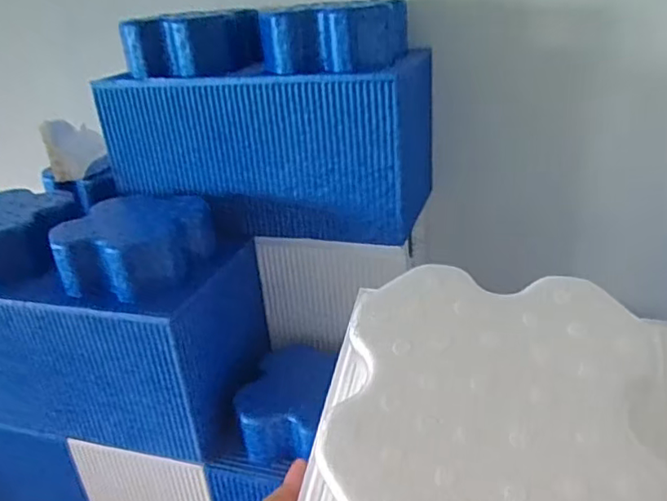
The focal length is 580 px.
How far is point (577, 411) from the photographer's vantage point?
0.660 ft

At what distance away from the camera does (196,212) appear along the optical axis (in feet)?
1.72

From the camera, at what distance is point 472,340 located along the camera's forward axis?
0.745 ft

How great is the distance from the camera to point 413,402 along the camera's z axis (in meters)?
0.21

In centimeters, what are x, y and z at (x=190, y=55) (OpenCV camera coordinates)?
(-13.0, -17.6, 52.7)

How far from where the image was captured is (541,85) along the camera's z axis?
1.871 feet

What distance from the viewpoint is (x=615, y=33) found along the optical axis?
528 mm

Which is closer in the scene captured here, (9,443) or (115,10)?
(9,443)

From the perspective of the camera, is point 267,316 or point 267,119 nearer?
point 267,119

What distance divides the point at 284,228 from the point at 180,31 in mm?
199

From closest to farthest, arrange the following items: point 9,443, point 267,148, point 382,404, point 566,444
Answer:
point 566,444 → point 382,404 → point 267,148 → point 9,443

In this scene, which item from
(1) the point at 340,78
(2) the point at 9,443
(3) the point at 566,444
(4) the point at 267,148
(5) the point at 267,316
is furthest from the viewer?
(2) the point at 9,443

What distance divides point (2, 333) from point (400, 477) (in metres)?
0.46

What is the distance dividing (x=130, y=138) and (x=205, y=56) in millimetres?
113

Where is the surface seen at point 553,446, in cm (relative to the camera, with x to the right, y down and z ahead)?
(7.5, 6.7, 19.6)

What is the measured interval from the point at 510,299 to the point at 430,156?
0.41 m

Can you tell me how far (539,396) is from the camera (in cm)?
20.7

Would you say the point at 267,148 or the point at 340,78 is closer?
the point at 340,78

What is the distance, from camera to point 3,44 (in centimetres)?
162.1

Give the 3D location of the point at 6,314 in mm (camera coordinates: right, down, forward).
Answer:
(-284, 56, 503)

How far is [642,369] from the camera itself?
209 millimetres

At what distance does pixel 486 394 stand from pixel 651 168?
1.428 feet

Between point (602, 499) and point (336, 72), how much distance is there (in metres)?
0.39
